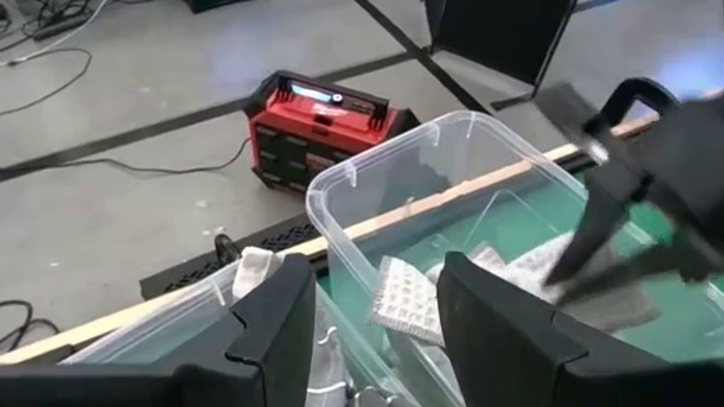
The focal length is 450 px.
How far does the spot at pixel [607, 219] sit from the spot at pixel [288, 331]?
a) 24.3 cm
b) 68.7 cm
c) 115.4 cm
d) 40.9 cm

a

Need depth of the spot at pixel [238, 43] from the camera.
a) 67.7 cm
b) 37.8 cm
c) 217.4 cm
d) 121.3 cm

c

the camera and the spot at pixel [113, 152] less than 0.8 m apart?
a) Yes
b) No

b

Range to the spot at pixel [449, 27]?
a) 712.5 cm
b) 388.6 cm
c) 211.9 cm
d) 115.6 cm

c

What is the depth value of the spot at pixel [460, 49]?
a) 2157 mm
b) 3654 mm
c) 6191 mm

a

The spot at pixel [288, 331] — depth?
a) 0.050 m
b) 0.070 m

b

